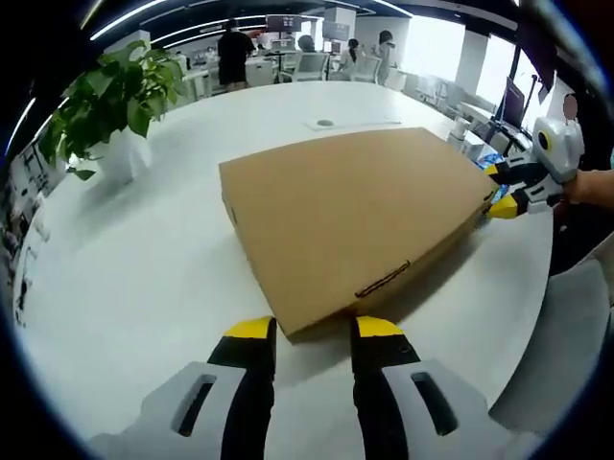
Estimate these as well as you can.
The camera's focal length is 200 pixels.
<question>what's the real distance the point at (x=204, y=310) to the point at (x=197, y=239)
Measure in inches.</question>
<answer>Close to 3.7 in.</answer>
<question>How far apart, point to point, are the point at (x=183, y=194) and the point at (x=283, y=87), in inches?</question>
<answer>Around 28.2 in.</answer>
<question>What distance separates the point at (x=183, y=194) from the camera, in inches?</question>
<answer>Close to 10.7 in.</answer>
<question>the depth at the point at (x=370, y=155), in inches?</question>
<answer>The point at (x=370, y=155) sits about 7.0 in away.</answer>
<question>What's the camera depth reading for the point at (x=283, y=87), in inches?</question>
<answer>Estimated at 28.3 in.</answer>
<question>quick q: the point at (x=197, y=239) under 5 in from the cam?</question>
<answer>no</answer>
